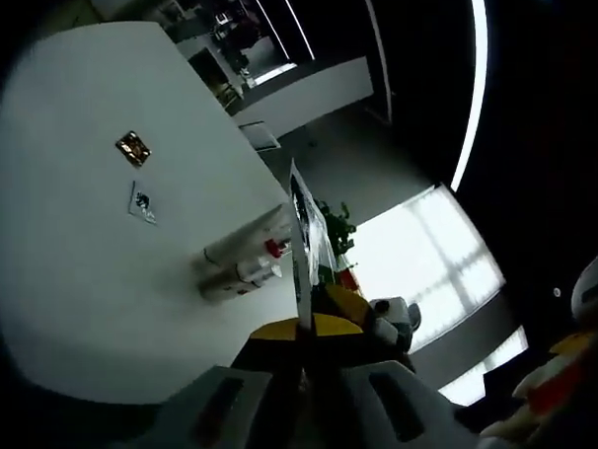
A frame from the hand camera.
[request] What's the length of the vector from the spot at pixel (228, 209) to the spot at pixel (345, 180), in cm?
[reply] About 275.9 cm
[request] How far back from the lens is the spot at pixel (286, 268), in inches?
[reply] About 31.0 in
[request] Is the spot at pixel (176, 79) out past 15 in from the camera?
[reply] Yes
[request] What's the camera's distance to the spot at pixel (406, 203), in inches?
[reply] About 103.7 in
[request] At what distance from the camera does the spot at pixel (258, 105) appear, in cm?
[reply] About 252.4 cm
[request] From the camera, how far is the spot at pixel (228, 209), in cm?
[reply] About 54.6 cm
